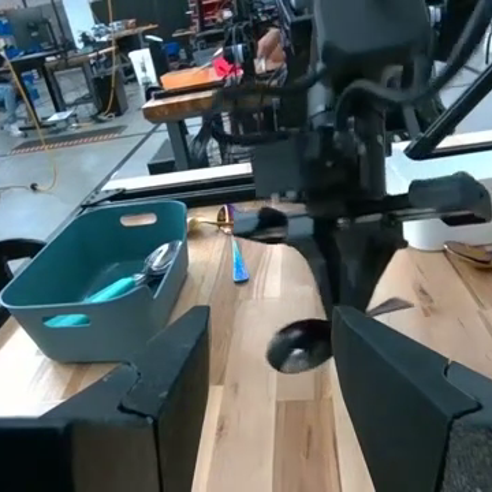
Q: If the arm must approach the gold spoon at (484, 258) from the side without crossing over the teal handle at (241, 275) in the image, should it come from the left or right?
A: Right
Q: Should someone behind the camera, looking the same way, grab the gold spoon at (484, 258) with their left or right hand if they want to reach across their body?
A: Left
